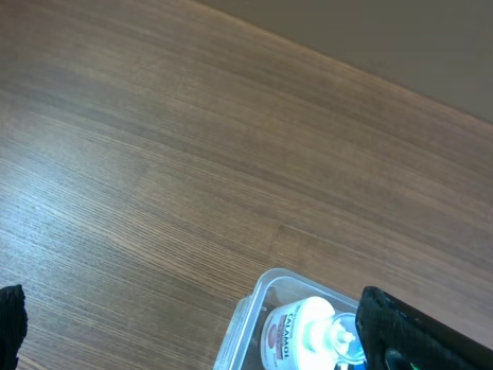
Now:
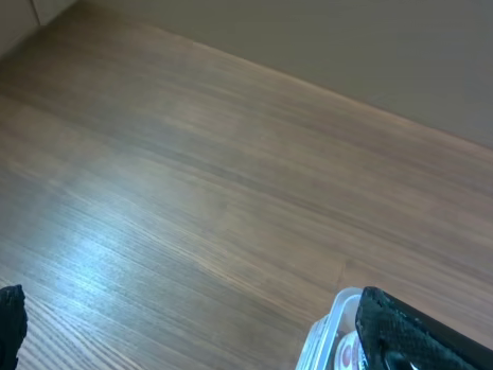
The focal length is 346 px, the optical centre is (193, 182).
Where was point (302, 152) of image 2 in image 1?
[234, 104]
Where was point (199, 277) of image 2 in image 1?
[113, 256]
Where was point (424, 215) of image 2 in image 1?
[360, 172]
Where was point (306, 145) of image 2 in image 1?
[239, 96]
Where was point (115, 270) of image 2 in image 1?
[10, 256]
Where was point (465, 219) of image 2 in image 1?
[400, 175]
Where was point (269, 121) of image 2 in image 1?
[198, 67]
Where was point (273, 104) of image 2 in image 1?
[202, 47]
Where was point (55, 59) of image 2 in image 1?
out of view
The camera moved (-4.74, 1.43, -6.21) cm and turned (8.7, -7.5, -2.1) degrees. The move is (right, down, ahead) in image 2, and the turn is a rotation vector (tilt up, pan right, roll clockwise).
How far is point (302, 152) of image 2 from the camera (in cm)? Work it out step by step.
In image 1: (234, 104)
Lens distortion: small
With the camera's turn undone = (234, 104) rotated by (-8.7, 7.5, 2.1) degrees = (281, 159)
Disparity in x = 281 - 302 = -21 px
Pixels from centre = 281 - 193 = 88 px
Depth = (focal length * move right - pixels from centre * move ahead) / disparity = (346 * (-4.74) - 88 * (-6.21)) / (-21) = (-1640.04 - (-546.48)) / (-21) = -1093.56 / (-21) = 52.1 cm
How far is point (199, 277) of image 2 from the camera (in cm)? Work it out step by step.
In image 1: (113, 256)
Lens distortion: small
With the camera's turn undone = (113, 256) rotated by (-8.7, 7.5, 2.1) degrees = (153, 309)
Disparity in x = 153 - 199 = -46 px
Pixels from centre = 153 - 193 = -40 px
Depth = (focal length * move right - pixels from centre * move ahead) / disparity = (346 * (-4.74) - (-40) * (-6.21)) / (-46) = (-1640.04 - 248.4) / (-46) = -1888.44 / (-46) = 41.1 cm
